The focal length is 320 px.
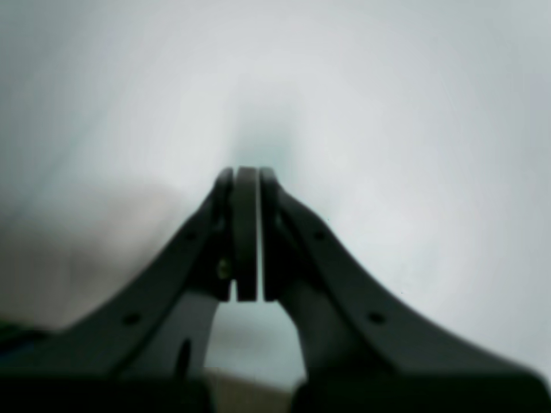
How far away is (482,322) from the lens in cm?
19.4

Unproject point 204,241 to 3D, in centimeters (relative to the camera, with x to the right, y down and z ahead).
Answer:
(-1.9, 0.9, 8.1)

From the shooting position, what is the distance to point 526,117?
0.213m

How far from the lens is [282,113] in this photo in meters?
0.181

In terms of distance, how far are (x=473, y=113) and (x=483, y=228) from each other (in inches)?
2.86

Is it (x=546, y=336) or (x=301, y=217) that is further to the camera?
(x=546, y=336)

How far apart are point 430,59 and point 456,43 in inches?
0.89

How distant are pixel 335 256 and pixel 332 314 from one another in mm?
16

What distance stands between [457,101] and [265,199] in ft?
0.559

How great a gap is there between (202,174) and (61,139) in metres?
0.075

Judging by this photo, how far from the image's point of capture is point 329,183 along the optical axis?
18.3 cm

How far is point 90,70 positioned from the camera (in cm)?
16.3

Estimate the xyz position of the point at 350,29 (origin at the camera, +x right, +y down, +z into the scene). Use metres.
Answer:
(0.045, -0.108, 0.195)

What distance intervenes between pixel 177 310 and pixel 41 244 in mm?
134

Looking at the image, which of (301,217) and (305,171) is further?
(305,171)

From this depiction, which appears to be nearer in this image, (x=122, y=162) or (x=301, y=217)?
(x=301, y=217)

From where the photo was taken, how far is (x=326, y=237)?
8.3 centimetres

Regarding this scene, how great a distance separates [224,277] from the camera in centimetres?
9.6

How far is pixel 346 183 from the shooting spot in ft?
0.608

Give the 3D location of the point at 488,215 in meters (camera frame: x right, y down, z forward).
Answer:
(0.131, 0.006, 0.203)

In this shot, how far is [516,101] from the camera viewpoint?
0.698 feet
